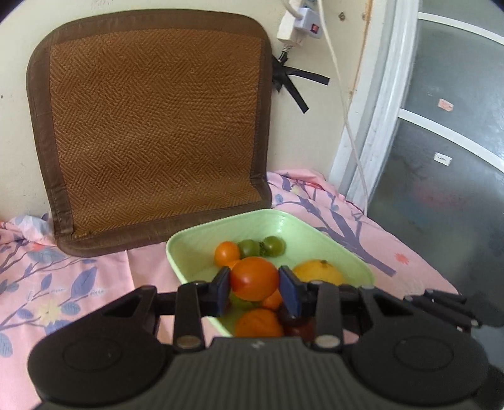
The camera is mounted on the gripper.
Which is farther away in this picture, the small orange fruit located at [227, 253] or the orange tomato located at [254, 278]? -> The small orange fruit.
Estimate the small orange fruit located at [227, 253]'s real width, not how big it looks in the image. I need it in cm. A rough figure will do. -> About 3 cm.
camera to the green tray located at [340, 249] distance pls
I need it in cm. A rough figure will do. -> About 26 cm.
